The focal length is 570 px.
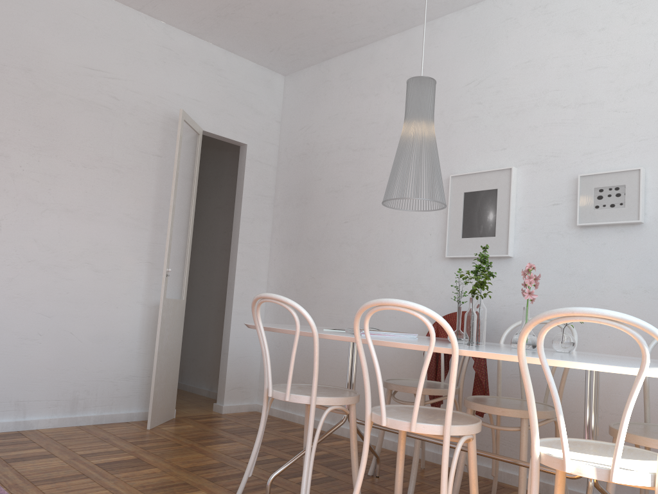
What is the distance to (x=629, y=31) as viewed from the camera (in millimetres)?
2969

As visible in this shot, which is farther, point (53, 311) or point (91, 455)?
point (53, 311)

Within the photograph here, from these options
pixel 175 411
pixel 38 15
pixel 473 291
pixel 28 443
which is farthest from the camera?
pixel 175 411

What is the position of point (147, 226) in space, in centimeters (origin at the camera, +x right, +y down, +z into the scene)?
(-131, -22, 412)

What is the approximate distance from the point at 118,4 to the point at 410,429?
3.60 metres

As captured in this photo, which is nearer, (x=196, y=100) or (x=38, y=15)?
(x=38, y=15)

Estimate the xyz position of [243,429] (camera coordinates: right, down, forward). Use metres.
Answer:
(-0.60, 1.21, 3.99)

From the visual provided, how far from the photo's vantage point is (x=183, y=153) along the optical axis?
4.09 meters

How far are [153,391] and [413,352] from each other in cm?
175

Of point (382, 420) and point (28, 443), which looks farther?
point (28, 443)

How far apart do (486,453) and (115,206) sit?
9.63 feet

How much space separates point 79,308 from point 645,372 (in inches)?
134

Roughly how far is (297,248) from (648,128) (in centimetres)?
265

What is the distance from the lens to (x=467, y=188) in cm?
350

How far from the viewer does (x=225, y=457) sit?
3246mm

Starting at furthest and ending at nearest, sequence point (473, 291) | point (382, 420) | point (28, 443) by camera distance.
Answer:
1. point (28, 443)
2. point (473, 291)
3. point (382, 420)

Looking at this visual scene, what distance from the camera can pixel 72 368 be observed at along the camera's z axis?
147 inches

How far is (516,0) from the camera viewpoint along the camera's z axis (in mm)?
3469

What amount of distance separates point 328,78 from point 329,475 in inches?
120

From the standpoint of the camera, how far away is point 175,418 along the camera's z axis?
4209mm

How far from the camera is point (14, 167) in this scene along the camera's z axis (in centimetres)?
351

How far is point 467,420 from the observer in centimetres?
204

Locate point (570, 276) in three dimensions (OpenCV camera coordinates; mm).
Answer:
(1287, 106, 3031)
